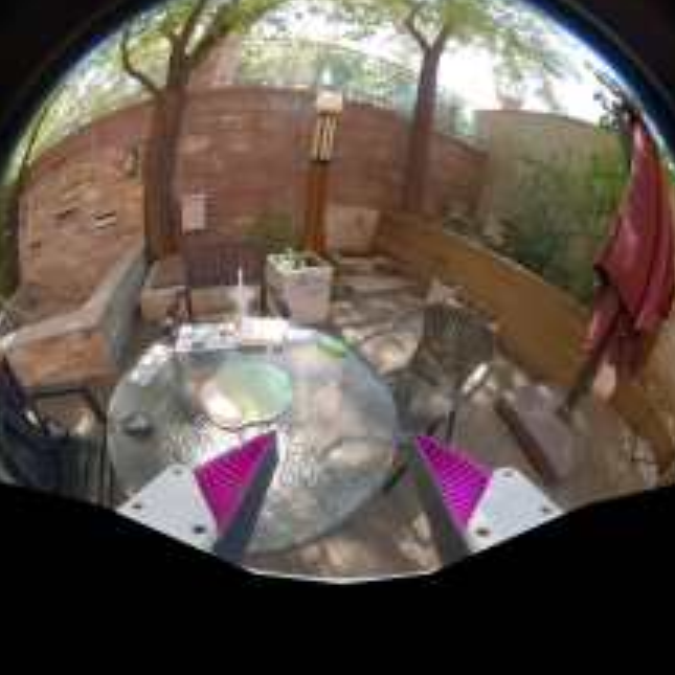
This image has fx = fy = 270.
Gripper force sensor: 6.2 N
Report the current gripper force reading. The gripper force sensor reads 6.2 N.
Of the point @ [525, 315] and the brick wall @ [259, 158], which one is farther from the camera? brick wall
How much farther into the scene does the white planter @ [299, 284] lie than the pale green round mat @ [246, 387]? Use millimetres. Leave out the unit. 1407
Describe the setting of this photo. It is an outdoor patio with wooden decking, trees and plants, enclosed by walls.
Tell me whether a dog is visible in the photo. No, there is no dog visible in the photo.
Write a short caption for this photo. A gripper with magenta pads reaches toward a patio table in a walled garden.
